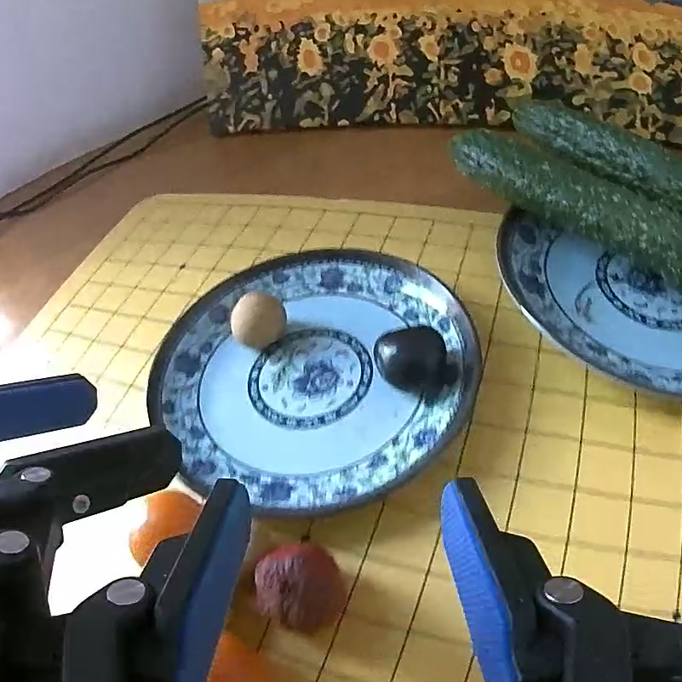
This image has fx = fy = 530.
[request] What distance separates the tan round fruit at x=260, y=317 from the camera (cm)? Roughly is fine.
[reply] ~24 cm
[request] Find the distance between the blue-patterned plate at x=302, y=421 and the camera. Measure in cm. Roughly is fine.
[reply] ~22 cm
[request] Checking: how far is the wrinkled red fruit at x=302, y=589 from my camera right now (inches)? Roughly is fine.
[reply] ~6 in
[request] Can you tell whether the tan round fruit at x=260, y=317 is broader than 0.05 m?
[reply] no
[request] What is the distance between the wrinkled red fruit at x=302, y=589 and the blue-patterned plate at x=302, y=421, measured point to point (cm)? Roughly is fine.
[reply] ~8 cm
